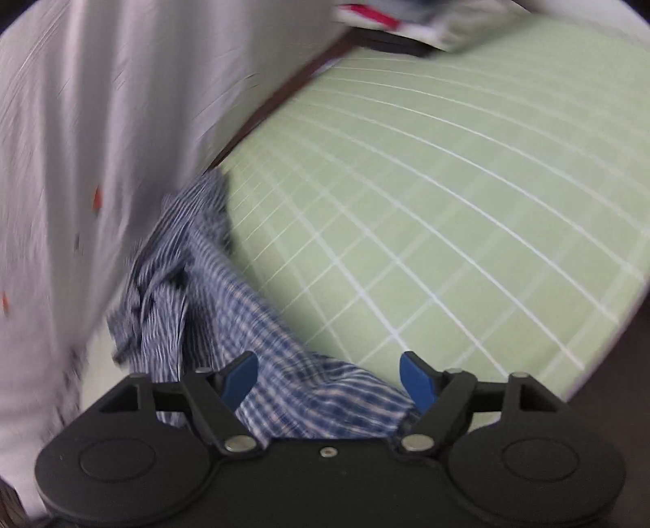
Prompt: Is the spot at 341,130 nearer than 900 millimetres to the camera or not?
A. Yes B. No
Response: A

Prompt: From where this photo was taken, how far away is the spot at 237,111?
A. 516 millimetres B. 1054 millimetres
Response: A

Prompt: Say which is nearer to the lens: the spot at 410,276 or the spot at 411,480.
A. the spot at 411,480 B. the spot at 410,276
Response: A

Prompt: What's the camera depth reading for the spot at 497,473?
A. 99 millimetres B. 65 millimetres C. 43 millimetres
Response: C

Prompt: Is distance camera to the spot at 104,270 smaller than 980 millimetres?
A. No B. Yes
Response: B

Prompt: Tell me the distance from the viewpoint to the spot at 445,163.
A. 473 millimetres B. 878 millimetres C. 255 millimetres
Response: C

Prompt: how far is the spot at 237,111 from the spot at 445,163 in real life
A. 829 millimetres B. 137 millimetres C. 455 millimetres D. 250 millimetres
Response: C

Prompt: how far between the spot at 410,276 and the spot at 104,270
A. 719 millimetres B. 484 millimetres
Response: A

